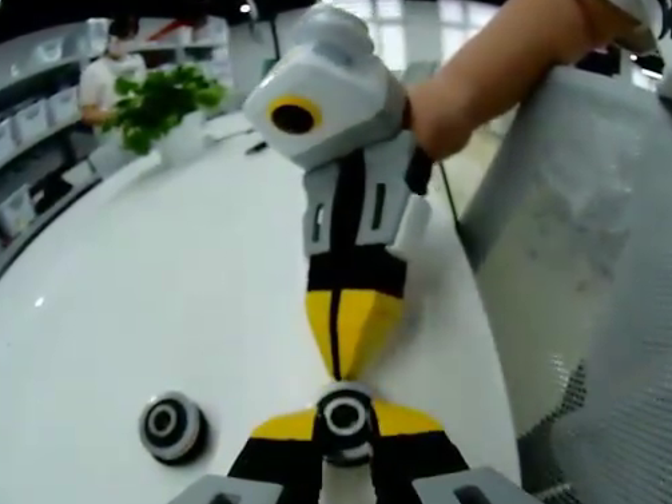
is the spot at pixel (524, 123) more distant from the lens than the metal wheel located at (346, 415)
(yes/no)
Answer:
Yes
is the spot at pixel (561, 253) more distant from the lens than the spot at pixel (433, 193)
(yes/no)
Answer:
No
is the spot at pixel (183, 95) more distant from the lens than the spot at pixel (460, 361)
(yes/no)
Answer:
Yes
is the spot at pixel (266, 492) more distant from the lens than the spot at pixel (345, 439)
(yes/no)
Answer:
No
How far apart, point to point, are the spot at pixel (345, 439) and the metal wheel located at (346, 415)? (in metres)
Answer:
The Euclidean distance from the spot at pixel (345, 439) to the metal wheel located at (346, 415) measures 0.014m.
